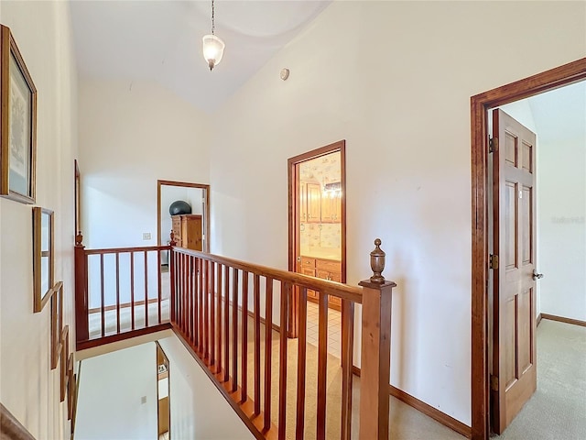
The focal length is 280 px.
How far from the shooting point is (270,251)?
3.41 m

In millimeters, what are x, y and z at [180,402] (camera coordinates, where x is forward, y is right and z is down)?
(3480, -1418, 2309)

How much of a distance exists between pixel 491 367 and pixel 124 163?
4.85 m

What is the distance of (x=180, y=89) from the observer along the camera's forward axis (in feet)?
14.5

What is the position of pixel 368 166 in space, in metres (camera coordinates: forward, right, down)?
(2.25, 0.62, -0.44)

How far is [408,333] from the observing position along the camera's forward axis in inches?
78.8

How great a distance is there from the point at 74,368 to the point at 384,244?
315 centimetres

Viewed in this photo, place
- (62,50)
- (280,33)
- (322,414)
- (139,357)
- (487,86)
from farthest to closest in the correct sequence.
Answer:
(139,357) → (280,33) → (62,50) → (487,86) → (322,414)

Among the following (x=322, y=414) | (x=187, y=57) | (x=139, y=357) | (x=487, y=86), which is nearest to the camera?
(x=322, y=414)

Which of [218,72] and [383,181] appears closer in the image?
[383,181]

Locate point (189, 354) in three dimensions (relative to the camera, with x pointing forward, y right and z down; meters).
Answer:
(2.85, -1.07, 1.39)

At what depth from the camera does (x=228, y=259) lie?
2.03 m

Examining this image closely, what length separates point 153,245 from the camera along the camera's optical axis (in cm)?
440

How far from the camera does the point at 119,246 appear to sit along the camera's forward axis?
411 cm

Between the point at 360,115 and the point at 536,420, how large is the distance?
8.16ft

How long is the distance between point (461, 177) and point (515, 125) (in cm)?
63

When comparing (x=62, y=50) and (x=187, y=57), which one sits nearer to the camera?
(x=62, y=50)

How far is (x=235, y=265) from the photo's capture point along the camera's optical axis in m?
1.93

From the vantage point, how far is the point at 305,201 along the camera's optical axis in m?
5.33

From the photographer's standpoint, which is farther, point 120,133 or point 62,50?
point 120,133

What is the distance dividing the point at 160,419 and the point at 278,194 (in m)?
6.22

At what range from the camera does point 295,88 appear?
9.88 ft

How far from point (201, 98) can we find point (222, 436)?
4.48m
